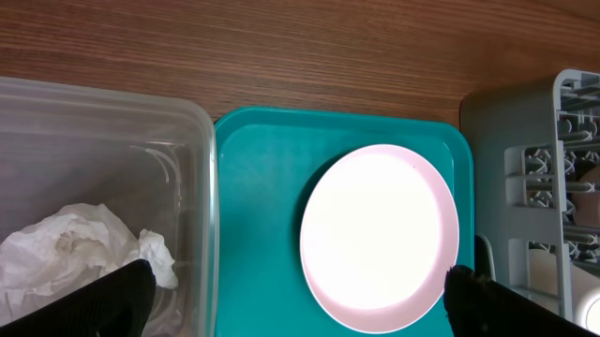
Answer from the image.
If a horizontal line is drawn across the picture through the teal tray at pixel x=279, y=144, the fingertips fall below it.
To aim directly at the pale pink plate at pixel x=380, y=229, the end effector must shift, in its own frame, down.
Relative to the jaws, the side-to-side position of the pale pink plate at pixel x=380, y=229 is 8.5 centimeters to the right.
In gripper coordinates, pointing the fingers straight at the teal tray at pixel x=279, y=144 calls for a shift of 2.0 centimeters to the left and 3.6 centimeters down.
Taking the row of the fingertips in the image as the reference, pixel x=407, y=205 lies above it.
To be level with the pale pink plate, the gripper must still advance 19.3 centimeters.
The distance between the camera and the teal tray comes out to 29.5 centimeters.
